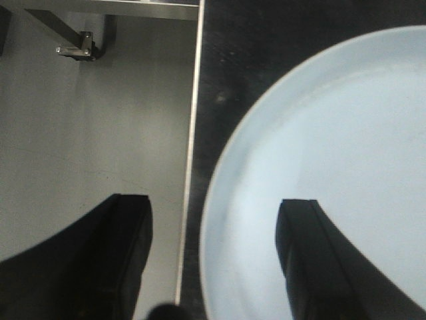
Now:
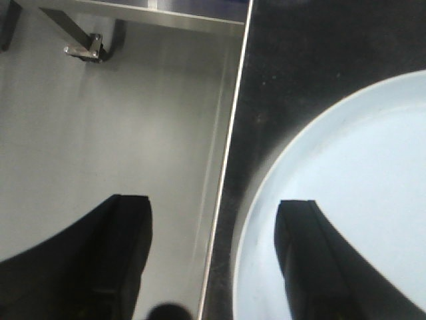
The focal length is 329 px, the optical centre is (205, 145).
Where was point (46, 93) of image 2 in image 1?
[43, 96]
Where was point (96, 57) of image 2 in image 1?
[89, 55]
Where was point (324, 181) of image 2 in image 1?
[288, 152]
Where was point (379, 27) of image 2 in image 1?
out of view
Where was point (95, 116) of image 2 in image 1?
[93, 114]
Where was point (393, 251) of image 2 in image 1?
[360, 217]
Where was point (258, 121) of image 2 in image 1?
[219, 98]
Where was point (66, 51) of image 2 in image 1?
[58, 52]
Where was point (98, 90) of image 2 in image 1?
[94, 88]
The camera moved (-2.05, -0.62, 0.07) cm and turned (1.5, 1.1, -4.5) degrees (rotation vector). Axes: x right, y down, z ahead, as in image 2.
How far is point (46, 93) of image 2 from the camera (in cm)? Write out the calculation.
Same point in image 1: (43, 96)
Lens distortion: small
Without the rotation = (43, 96) rotated by (-1.5, -1.1, 4.5) degrees = (40, 91)
Shift in x = 40 - 46 = -6 px, too small to triangulate
Depth ≈ 105.5 cm
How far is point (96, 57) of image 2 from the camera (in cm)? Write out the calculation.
Same point in image 1: (89, 55)
Lens distortion: small
Without the rotation = (89, 55) rotated by (-1.5, -1.1, 4.5) degrees = (90, 55)
Shift in x = 90 - 96 = -6 px, too small to triangulate
Depth ≈ 95.9 cm
